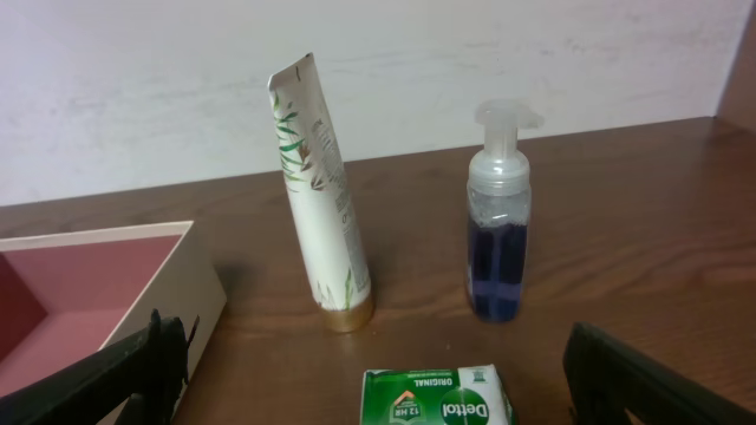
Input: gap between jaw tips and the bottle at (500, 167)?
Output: 19.4 cm
